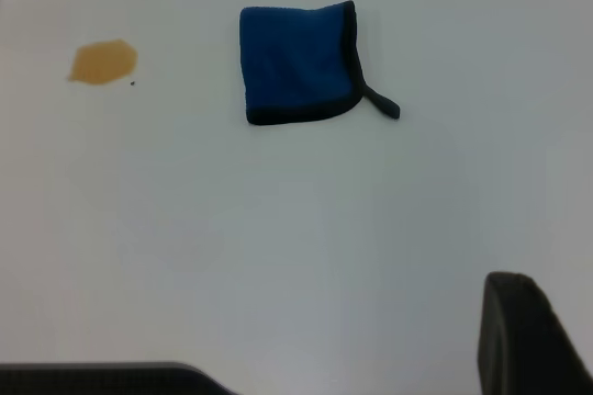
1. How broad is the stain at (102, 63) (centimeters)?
Around 5.6 centimetres, I'd say.
